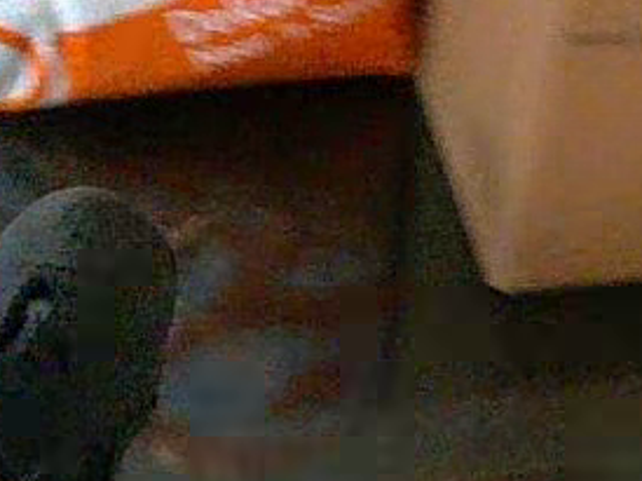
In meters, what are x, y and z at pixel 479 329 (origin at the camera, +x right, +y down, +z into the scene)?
(0.062, 0.034, 0.366)

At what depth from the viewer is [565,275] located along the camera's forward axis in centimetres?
36.7

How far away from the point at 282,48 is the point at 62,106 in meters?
0.11

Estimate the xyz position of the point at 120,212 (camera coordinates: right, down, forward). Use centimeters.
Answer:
(-1.9, -0.3, 9.6)

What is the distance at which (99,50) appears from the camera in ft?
1.38

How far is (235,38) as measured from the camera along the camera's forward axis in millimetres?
421

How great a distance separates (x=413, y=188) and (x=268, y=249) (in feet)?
0.24

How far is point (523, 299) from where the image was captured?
0.38 metres

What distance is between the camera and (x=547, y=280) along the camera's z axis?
1.211ft

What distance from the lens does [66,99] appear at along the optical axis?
1.453ft

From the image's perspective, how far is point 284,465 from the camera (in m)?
0.33

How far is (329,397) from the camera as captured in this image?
0.35 meters

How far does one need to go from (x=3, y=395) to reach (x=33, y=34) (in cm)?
37.1

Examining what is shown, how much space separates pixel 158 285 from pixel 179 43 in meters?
0.34

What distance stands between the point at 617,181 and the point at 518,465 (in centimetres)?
10.6

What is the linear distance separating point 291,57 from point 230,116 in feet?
0.14

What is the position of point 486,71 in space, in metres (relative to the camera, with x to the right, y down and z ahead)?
(0.063, -0.065, 0.355)

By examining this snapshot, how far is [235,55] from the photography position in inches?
16.90
